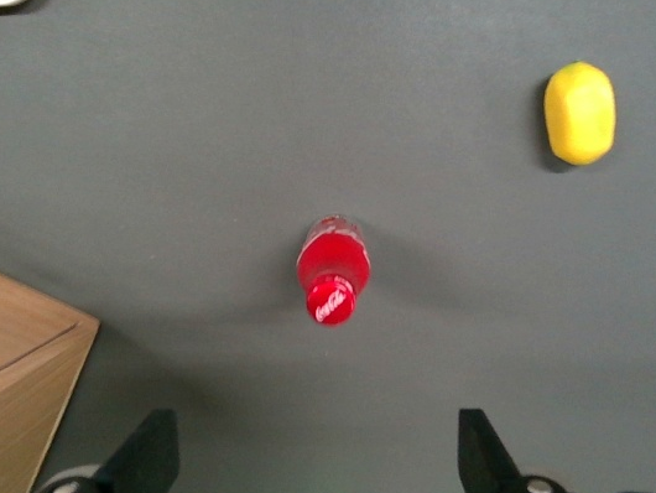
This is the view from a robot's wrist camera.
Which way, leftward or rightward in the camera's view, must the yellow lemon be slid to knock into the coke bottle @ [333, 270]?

Leftward

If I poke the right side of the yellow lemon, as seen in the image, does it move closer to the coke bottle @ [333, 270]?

Yes

